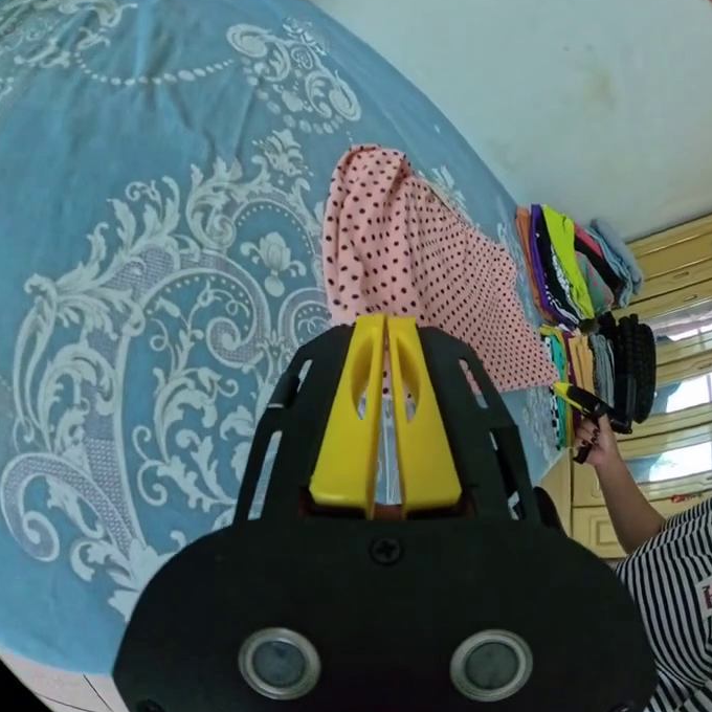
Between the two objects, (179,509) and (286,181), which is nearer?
(179,509)

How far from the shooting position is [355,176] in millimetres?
430

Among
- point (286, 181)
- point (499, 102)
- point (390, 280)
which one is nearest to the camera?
point (286, 181)

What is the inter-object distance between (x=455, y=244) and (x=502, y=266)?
0.23m

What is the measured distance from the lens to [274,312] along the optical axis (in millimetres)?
318

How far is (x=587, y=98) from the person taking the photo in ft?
2.06

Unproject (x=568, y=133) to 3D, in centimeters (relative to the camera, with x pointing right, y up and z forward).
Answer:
(91.6, 96.7, 82.9)

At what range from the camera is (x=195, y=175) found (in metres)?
0.27

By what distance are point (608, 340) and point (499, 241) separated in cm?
92.9

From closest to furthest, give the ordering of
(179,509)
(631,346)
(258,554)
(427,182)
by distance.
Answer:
1. (258,554)
2. (179,509)
3. (427,182)
4. (631,346)

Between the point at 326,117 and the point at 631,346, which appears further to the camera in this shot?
the point at 631,346

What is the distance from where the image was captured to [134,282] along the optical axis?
220 millimetres

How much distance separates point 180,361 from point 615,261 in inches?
82.10

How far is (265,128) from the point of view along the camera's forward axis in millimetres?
333

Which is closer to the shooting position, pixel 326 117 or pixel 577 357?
pixel 326 117

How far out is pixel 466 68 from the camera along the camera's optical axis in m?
0.64

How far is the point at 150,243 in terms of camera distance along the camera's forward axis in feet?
0.76

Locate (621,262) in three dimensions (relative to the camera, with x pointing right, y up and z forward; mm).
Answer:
(1606, 539, 1257)

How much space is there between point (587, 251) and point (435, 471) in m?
2.02

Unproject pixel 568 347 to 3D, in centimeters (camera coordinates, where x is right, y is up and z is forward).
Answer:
(83.2, 1.9, 96.9)

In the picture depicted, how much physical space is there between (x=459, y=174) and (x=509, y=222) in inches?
17.41

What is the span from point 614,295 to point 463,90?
60.38 inches

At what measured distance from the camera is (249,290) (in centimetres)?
30.1
